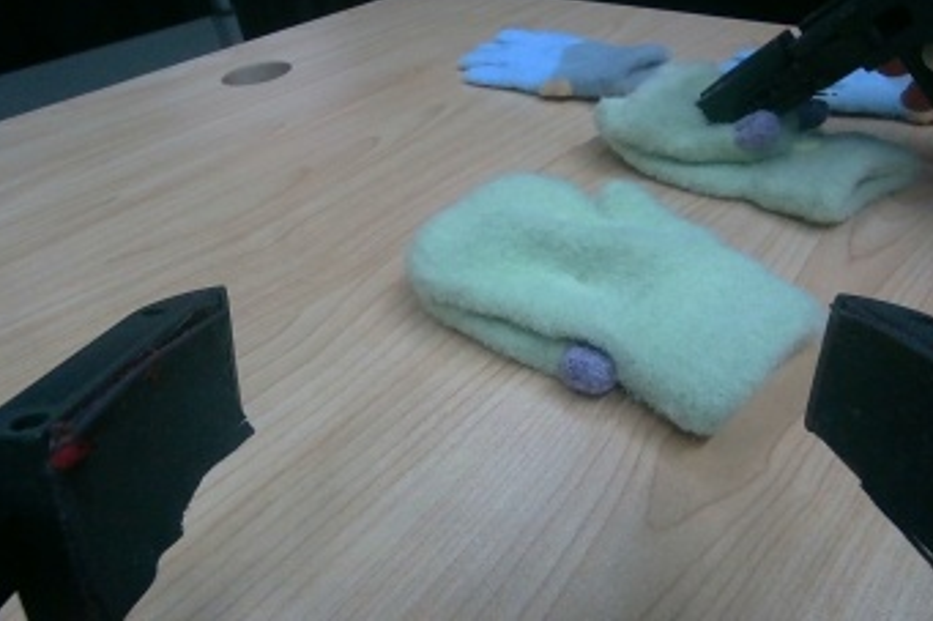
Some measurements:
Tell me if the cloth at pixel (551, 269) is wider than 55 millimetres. Yes.
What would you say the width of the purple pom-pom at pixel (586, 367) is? A gripper closing on the purple pom-pom at pixel (586, 367) needs an opening of about 15 millimetres.
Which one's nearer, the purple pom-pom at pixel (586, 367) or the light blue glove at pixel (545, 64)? Between the light blue glove at pixel (545, 64) and the purple pom-pom at pixel (586, 367), the nearer to the camera turns out to be the purple pom-pom.
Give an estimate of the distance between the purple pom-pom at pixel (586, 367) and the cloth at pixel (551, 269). A string stretched from the purple pom-pom at pixel (586, 367) to the cloth at pixel (551, 269) would measure 35 millimetres.
